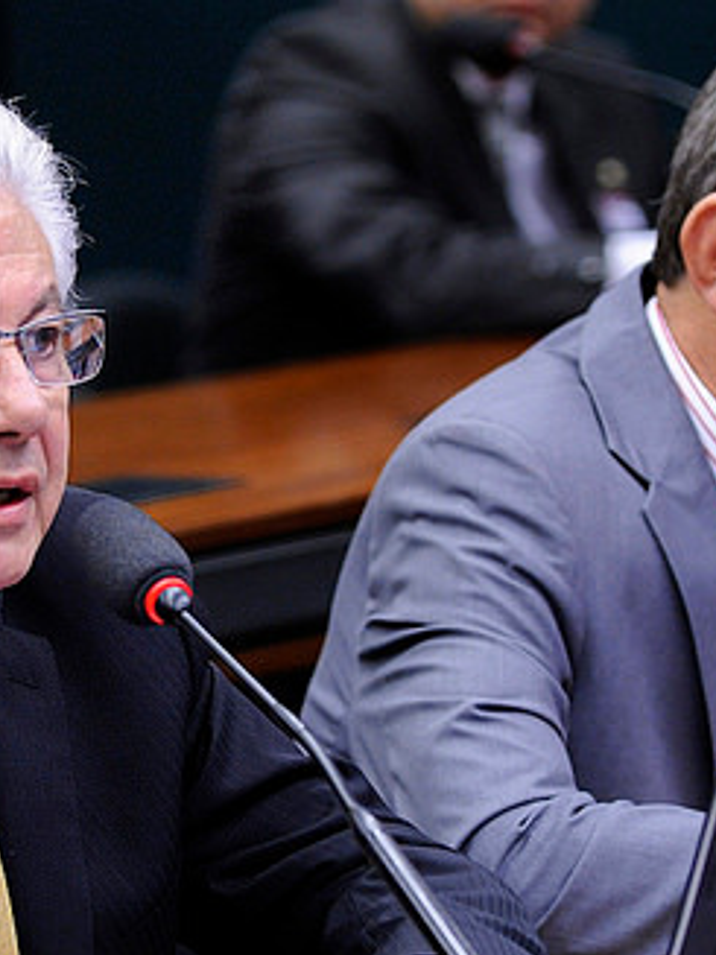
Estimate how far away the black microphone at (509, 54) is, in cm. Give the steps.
Edges: (433, 20), (683, 111)
Physical size across the view ≈ 40.1 cm
Size in pixels = √((683 − 433)² + (111 − 20)²) = 266 px
Focal length ≈ 5710 px
Depth = focal length × physical size ÷ size in pixels = 5710 × 40.1 ÷ 266 = 860.8 cm
